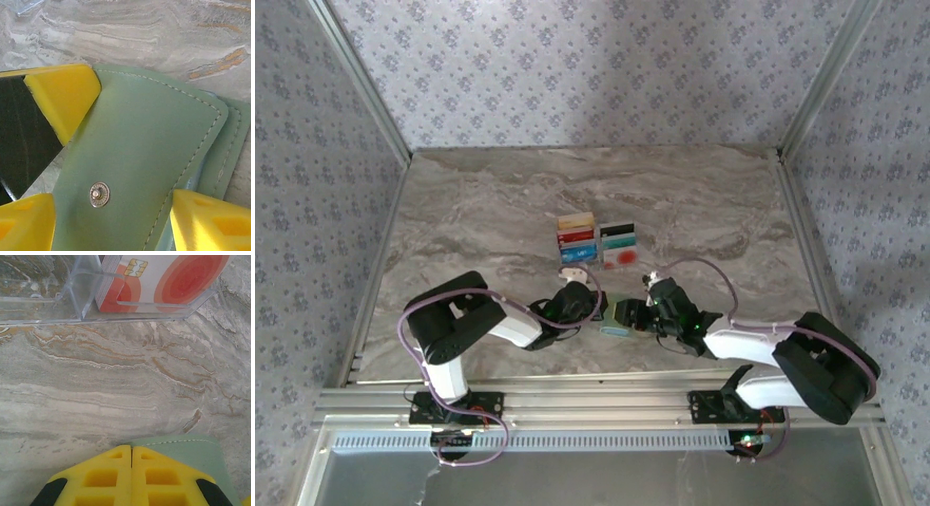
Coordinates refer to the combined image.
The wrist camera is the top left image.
From the wrist cam's point of view, where is the card holder at (147, 127) relative to the gripper's aim, horizontally and vertically? In centimetres, please. Answer: right 1.5 cm, up 1.8 cm
Let me know the depth of the card holder at (147, 127). In centimetres, please. Answer: 10.8 cm
